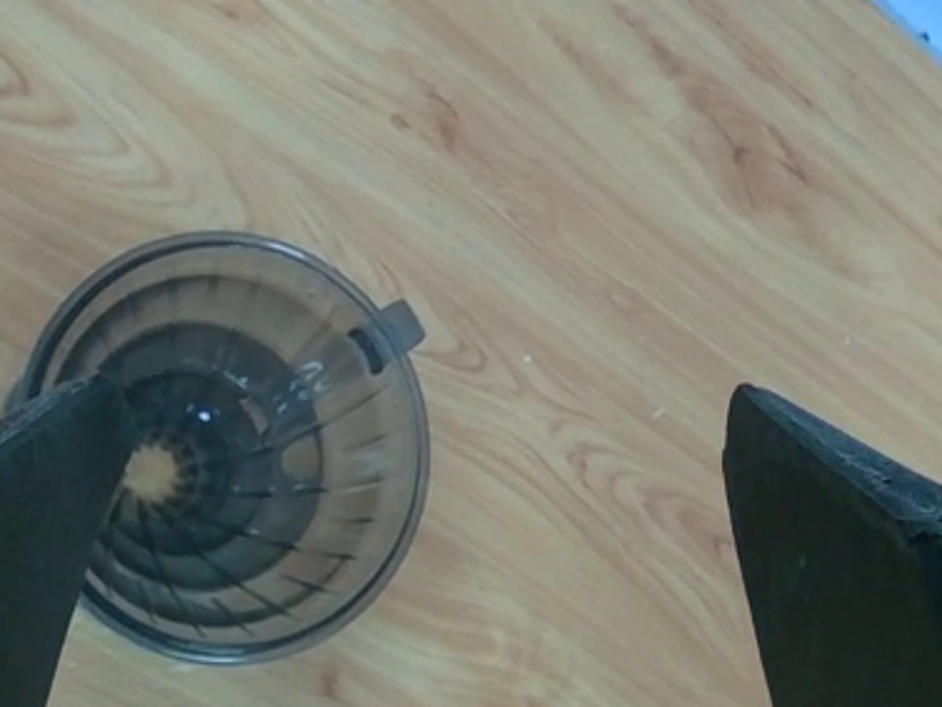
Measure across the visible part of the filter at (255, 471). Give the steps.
Actual span ≈ 10.4 cm
Endpoints: (171, 239), (316, 638)
Apparent span = √((316 - 171)² + (638 - 239)²) = 425 px
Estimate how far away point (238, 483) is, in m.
0.33
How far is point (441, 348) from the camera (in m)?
0.40
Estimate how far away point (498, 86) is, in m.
0.44
